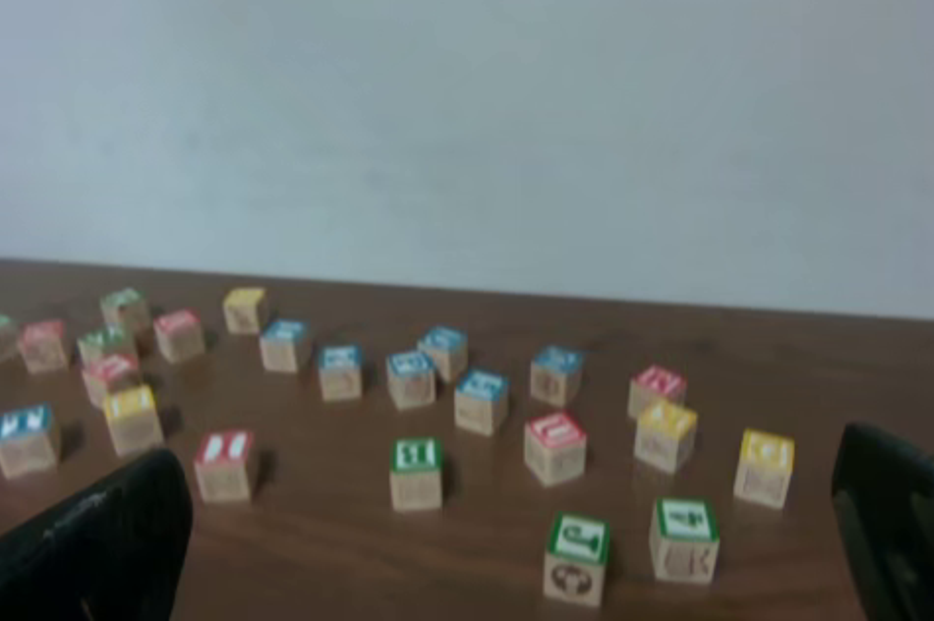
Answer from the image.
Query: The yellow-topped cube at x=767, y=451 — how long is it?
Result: close to 4.2 centimeters
